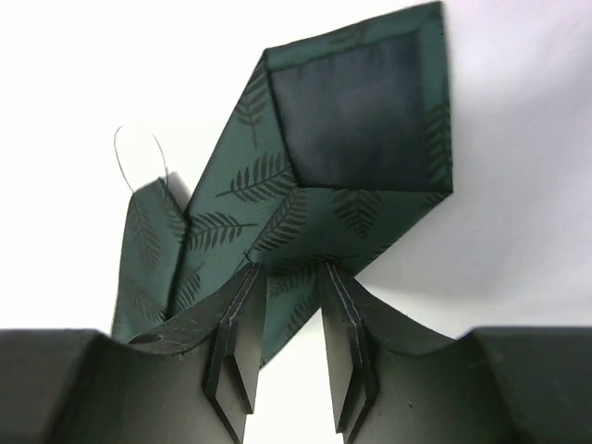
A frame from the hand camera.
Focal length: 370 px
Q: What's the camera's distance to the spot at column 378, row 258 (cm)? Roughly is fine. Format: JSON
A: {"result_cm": 14}
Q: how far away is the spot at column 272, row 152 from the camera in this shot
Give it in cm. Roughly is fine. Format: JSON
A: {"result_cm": 13}
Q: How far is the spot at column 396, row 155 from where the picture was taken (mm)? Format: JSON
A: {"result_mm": 120}
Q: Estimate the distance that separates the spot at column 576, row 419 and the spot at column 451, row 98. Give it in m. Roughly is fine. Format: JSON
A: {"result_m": 0.11}
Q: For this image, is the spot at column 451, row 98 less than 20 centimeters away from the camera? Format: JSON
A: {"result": true}
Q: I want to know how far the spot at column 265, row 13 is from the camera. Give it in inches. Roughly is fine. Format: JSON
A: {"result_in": 5}
